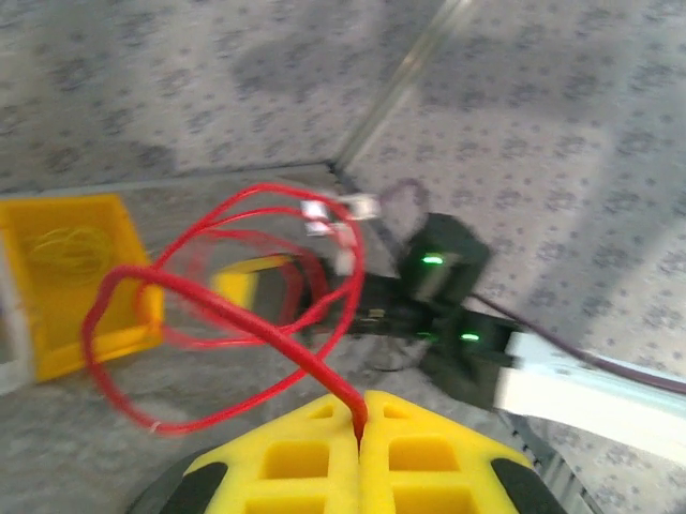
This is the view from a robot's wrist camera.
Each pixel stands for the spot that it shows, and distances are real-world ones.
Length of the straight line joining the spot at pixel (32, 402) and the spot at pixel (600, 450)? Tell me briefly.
About 842 millimeters.

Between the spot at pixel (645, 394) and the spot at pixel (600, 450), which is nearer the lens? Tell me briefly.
Closer: the spot at pixel (645, 394)

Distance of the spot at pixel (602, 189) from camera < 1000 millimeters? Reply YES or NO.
YES.

